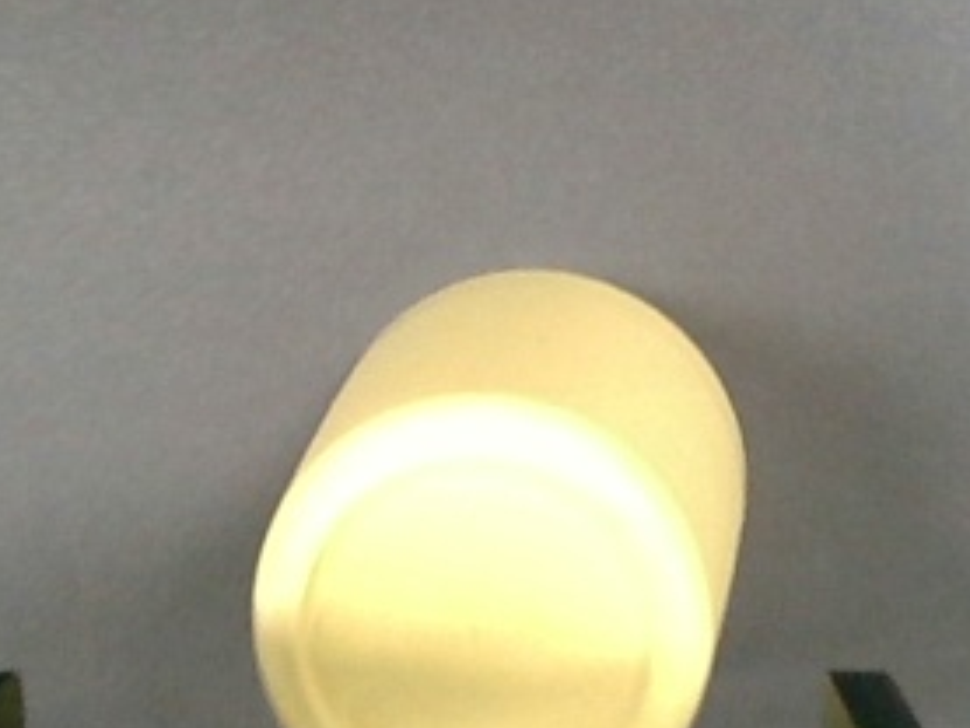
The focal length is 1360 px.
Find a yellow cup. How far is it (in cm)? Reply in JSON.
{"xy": [495, 568], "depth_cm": 16.5}
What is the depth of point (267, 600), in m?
0.174
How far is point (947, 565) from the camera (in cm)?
24.0
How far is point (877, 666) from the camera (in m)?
0.242
